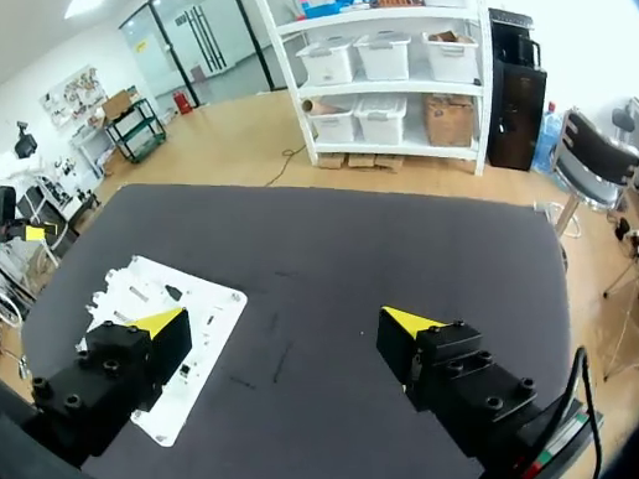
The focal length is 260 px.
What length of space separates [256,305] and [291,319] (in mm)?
57

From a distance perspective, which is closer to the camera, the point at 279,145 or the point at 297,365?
the point at 297,365

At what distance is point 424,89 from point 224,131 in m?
2.05

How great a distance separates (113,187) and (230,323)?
3280 millimetres

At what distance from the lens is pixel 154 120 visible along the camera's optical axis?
2653 mm

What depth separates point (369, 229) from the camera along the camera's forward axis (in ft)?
1.27

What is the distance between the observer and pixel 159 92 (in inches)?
123.29

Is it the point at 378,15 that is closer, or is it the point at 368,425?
the point at 368,425

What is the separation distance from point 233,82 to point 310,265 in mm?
3471

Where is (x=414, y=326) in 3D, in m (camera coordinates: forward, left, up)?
(0.092, -0.036, -0.033)

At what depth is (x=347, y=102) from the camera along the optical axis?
1.42m

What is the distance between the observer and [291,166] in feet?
5.73

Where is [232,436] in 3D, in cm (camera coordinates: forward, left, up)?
(23.3, 9.5, -23.7)

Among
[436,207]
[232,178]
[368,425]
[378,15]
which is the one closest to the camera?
[368,425]

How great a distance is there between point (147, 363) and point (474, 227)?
40.5cm

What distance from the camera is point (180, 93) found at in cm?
290.6

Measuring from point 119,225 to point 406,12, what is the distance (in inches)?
54.74

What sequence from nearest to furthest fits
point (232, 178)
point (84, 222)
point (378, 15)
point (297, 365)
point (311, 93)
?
point (297, 365) < point (378, 15) < point (311, 93) < point (232, 178) < point (84, 222)

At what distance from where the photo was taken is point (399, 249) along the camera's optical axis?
1.160ft

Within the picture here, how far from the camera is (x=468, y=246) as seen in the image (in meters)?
0.33

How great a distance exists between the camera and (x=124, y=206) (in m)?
0.62

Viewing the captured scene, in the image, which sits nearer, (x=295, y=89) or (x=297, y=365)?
(x=297, y=365)

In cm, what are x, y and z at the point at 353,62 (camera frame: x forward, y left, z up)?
(116.7, -20.5, 94.1)
